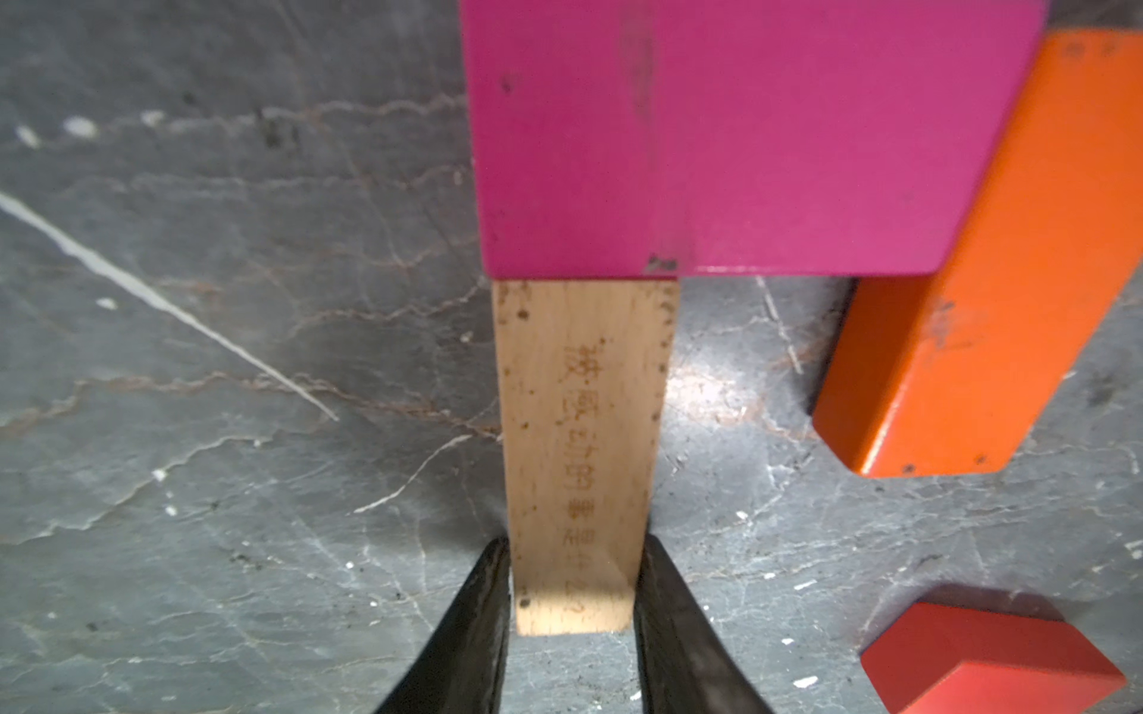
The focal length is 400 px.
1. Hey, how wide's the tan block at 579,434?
2.4 cm
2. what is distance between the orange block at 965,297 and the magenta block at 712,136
4.3 cm
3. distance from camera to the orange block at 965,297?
5.4 cm
